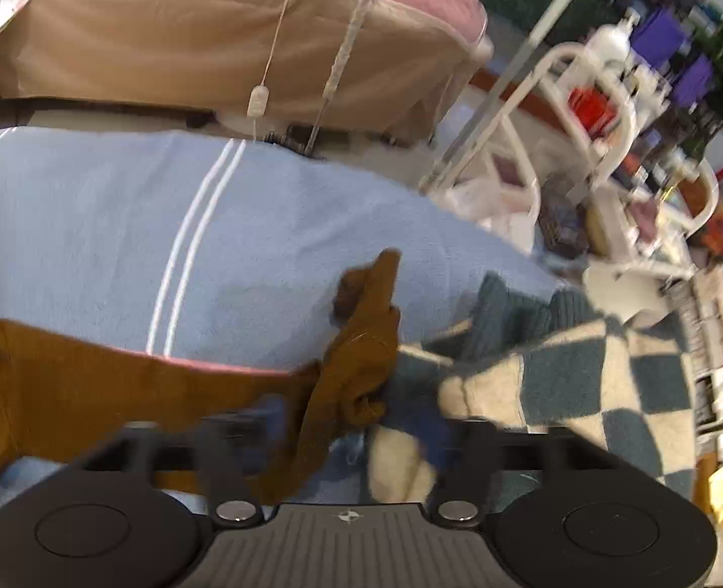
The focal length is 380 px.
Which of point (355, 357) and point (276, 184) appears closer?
point (355, 357)

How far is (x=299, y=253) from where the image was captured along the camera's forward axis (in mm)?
206

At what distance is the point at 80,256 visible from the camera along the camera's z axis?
16.8 cm

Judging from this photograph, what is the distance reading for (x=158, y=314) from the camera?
0.560ft

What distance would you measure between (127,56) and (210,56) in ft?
0.785

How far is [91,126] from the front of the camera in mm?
796

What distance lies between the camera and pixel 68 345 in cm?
14.8

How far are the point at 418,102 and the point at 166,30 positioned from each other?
676mm

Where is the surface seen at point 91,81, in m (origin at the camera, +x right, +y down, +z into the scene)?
(-0.741, -0.603, 0.710)

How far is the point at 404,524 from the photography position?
0.051 meters

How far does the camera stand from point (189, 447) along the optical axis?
73 mm

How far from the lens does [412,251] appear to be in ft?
0.717

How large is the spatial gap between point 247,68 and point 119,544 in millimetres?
951

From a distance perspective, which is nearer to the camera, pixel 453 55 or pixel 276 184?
pixel 276 184

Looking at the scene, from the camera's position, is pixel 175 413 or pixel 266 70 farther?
pixel 266 70

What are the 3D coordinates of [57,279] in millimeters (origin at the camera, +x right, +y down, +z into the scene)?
(-169, -10, 158)

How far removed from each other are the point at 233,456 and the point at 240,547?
3.1 centimetres

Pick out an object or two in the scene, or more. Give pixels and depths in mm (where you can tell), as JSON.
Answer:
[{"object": "tan-covered bed", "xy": [196, 44], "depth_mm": 673}, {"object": "blue-and-cream checked garment", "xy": [576, 378]}, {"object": "white rack", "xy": [600, 130]}]
